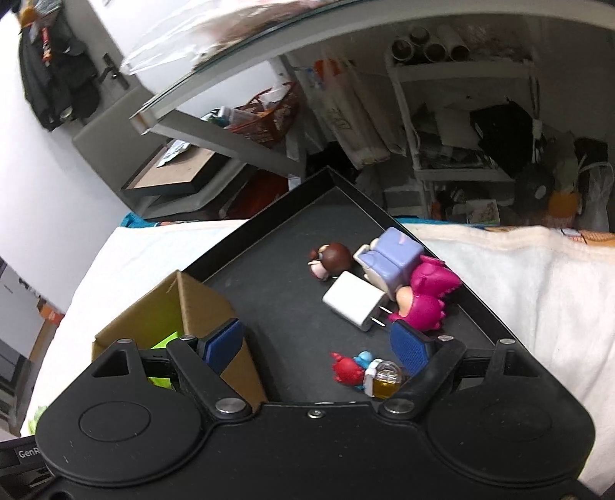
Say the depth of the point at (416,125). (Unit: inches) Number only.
24.7

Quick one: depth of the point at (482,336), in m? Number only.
0.199

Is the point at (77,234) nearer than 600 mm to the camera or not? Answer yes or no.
no

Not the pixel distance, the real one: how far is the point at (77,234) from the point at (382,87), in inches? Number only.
68.3

